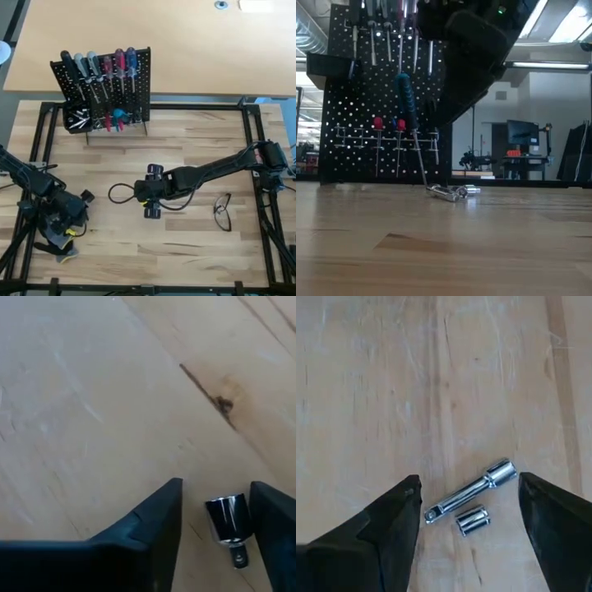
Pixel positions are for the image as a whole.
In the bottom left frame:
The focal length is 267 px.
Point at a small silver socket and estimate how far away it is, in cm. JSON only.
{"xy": [227, 522], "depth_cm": 9.3}
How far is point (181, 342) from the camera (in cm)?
10.6
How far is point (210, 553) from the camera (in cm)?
9.4
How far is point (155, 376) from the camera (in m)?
0.104
